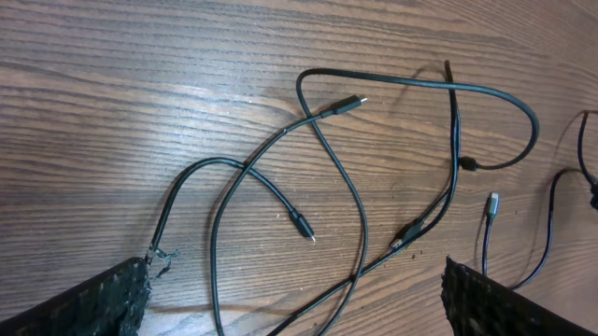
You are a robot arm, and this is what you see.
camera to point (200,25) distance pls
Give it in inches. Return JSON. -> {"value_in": 8.3}
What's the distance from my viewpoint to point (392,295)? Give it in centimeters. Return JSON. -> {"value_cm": 32.6}
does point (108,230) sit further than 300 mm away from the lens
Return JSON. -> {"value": false}
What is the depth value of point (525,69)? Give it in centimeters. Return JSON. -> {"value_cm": 40.6}
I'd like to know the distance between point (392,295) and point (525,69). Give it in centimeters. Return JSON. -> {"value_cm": 34.9}
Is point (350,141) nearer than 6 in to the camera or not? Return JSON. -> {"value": false}
